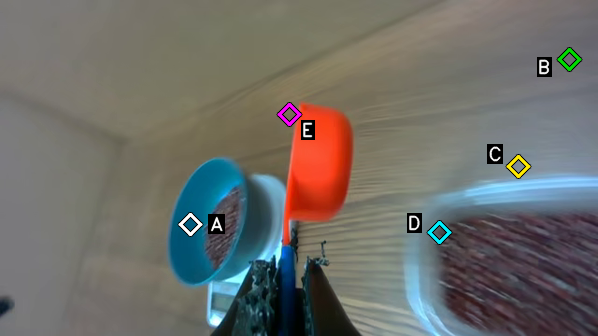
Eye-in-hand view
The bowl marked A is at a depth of 46.3 cm.
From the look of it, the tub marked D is 26.4 cm from the camera.
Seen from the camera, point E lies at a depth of 51.9 cm.
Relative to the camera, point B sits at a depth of 28.0 cm.
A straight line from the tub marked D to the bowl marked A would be 35.2 cm long.
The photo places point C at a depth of 27.8 cm.
